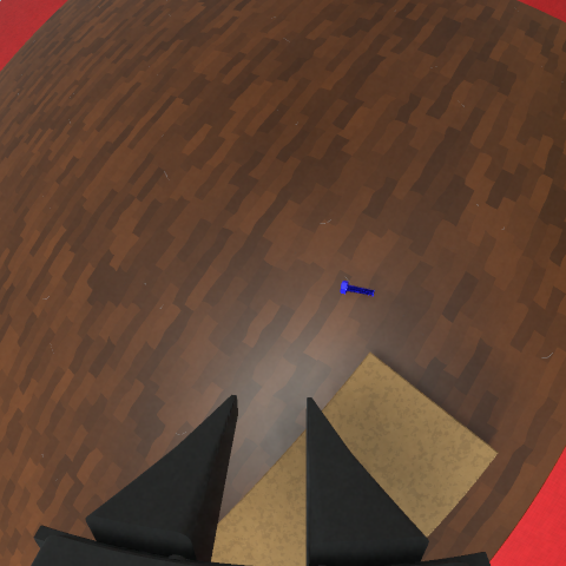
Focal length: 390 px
The in-plane displacement between the gripper axis and the box seen at <389, 448> amounts to 6.4 centimeters to the right and 5.9 centimeters down.
The gripper's remaining advance to be level with the box seen at <389, 448> is 3.6 centimeters.
Depth-wise, along the approach, the surface at <196, 25> lies in front of the fingers by 31.8 centimeters.
You point straight at the bolt seen at <355, 289> after moving 4.8 centimeters to the right and 1.4 centimeters up.
Lining the jaws up with the surface at <393, 202> requires a translation of 7.8 centimeters to the right and 6.8 centimeters up.
The gripper, to aim squarely at the surface at <196, 25>, must move in the image up.
